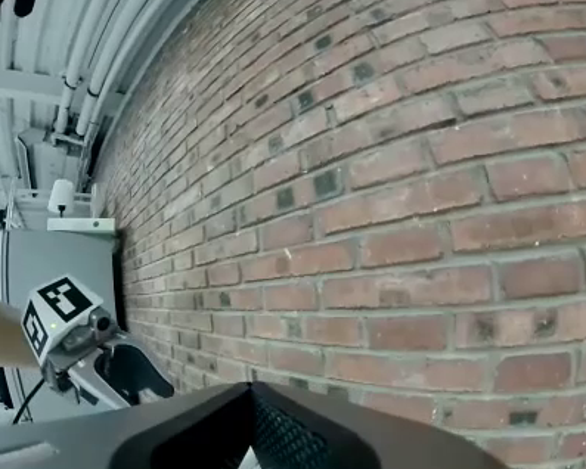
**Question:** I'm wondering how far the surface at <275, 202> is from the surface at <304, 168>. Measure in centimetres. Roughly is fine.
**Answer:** Approximately 8 centimetres.

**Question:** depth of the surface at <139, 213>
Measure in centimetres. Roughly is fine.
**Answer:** Approximately 84 centimetres.

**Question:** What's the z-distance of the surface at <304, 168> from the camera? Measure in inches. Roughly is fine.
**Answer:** It's about 16 inches away.

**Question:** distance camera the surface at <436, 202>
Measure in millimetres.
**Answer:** Around 278 millimetres.

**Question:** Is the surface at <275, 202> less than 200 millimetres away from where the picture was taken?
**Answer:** No.

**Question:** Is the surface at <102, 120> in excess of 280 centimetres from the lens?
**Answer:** No.

